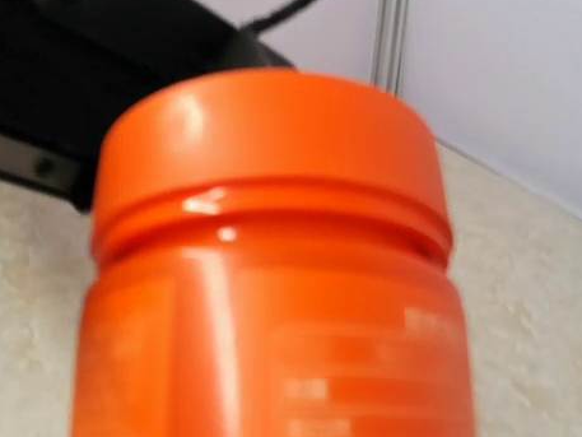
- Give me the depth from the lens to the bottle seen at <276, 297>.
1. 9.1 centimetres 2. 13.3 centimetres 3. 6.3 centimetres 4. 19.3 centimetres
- 3. 6.3 centimetres
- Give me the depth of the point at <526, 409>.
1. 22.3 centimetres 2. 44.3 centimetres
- 2. 44.3 centimetres
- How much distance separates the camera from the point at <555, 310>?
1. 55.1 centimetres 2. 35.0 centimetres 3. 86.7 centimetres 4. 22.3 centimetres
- 1. 55.1 centimetres
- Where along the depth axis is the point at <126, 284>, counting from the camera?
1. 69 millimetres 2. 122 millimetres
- 1. 69 millimetres
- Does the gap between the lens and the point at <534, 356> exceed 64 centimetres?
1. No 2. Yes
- 1. No
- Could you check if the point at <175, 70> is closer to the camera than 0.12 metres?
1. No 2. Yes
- 1. No
